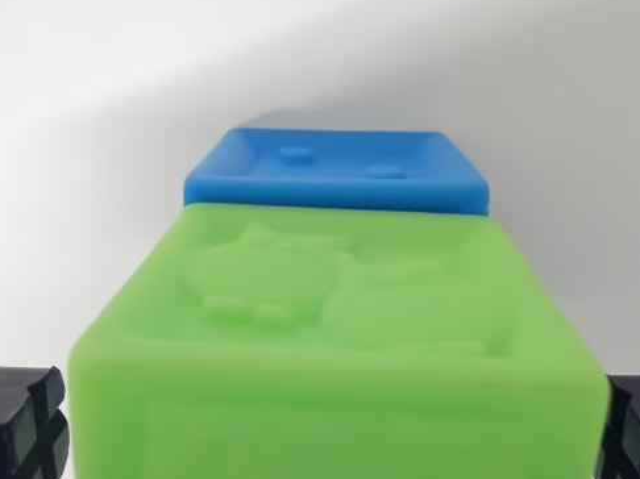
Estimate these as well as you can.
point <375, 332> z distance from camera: 7.5 centimetres
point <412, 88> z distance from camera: 15.4 centimetres
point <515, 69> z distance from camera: 15.3 centimetres
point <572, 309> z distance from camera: 17.2 centimetres
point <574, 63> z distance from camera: 15.2 centimetres
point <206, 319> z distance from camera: 7.6 centimetres
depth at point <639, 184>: 16.1 centimetres
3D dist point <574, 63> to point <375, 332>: 10.6 centimetres
